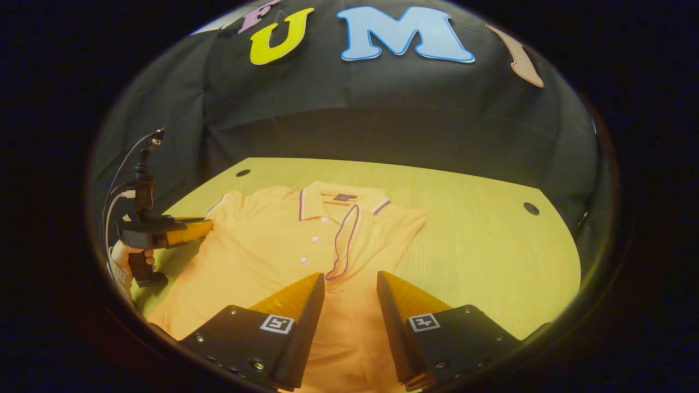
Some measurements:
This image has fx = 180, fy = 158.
Q1. If I'm looking through this camera, how far away is the point at <399, 284>? Round it. Use a full sentence.
A1. In this image, the depth of the point at <399, 284> is roughly 12 centimetres.

Q2. The point at <255, 203> to the point at <427, 266>, how far? Round it. Use a full sentence.
A2. Taking depth into account, the point at <255, 203> and the point at <427, 266> are 32 centimetres apart.

Q3. is the point at <255, 203> behind the point at <330, 126> depth-wise
A3. Nope

Q4. Which is at less depth: the point at <427, 266> or the point at <456, 156>? Use a full sentence.
A4. Weighing the point at <427, 266> against the point at <456, 156> for camera distance, the nearer is the point at <427, 266>.

Q5. How far from the camera would you say the point at <461, 201> is? Round it. Use a full sentence.
A5. Measured from the camera, the point at <461, 201> is 30 centimetres away.

Q6. Distance of the point at <488, 213> from the lens? Round it. Use a full sentence.
A6. From the lens, the point at <488, 213> is about 26 centimetres away.

